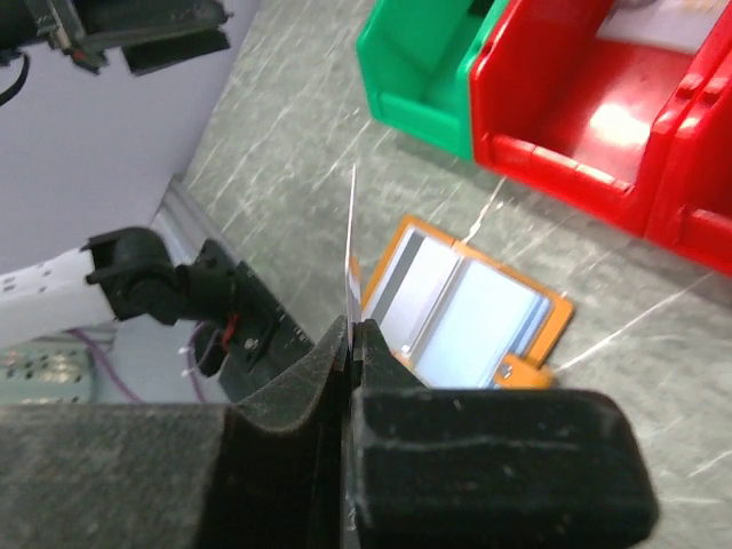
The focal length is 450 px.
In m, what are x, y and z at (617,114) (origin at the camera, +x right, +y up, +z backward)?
(0.153, 0.099, -0.282)

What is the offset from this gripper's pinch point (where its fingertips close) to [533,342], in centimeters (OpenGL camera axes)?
(10.4, -2.8, -13.5)

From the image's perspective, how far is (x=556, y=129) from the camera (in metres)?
0.306

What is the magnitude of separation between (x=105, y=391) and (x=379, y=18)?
0.721 meters

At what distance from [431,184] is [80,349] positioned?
2.426 feet

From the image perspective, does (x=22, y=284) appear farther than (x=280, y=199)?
No

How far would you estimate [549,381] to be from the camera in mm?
269

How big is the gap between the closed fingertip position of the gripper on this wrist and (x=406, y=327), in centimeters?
20.6

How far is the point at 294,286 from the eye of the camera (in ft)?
1.531

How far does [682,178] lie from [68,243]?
76.2 centimetres

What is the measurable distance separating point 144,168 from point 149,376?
1.018 feet

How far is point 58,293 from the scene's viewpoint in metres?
0.389

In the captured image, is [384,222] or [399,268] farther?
[384,222]

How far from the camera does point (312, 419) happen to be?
0.206 feet

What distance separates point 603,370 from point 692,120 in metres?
0.143

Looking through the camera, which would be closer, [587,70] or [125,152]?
[587,70]

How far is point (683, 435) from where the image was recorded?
232mm

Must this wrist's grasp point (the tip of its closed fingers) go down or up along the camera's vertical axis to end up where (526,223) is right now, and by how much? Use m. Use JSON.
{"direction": "up", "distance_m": 0.050}

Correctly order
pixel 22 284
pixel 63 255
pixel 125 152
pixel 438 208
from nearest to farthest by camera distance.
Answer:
pixel 438 208
pixel 22 284
pixel 63 255
pixel 125 152

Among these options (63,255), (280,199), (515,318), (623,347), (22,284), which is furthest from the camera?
(280,199)

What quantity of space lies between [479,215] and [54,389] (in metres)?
0.761

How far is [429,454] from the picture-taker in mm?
31

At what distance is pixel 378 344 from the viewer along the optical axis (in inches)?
4.51

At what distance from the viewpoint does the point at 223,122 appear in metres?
0.642

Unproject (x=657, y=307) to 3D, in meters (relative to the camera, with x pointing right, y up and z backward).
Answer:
(0.159, -0.020, -0.250)

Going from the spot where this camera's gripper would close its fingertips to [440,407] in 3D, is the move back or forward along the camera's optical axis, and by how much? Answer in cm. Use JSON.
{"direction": "back", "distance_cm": 11.6}

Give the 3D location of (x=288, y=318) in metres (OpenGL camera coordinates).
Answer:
(-0.088, -0.048, -0.461)
